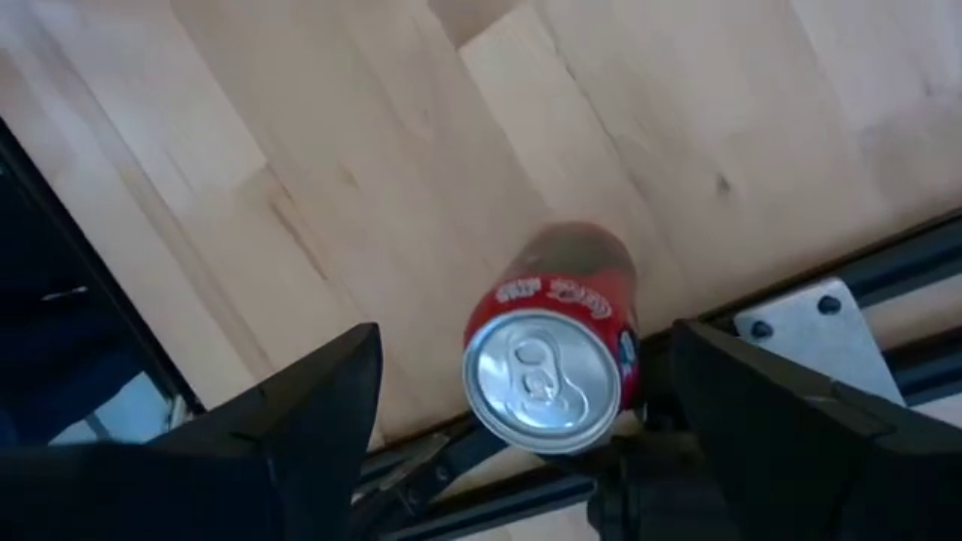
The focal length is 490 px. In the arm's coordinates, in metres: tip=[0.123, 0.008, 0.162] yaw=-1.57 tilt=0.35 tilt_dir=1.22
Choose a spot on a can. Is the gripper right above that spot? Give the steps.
Can: pixel (552, 323)
Where the gripper would land: (571, 280)
Offset right in the image: about -0.004 m
Offset up in the image: about -0.012 m
Image right, in the arm's axes = (cos(yaw), sin(yaw)) = (cos(-1.57), sin(-1.57)) = (0.001, -1.000)
Image up, in the arm's axes = (-sin(yaw), cos(yaw)) = (1.000, 0.001)
Move = offset right * image right + offset up * image up = -0.004 * (0.001, -1.000) + (-0.012) * (1.000, 0.001) = (-0.012, 0.004) m
Goal = tip + move = (0.123, 0.008) + (-0.012, 0.004) = (0.111, 0.012) m
Distance to move = sqrt((-0.012)^2 + 0.004^2) = 0.013 m
Lined up (within 0.02 m)? 0.013 < 0.02, so yes
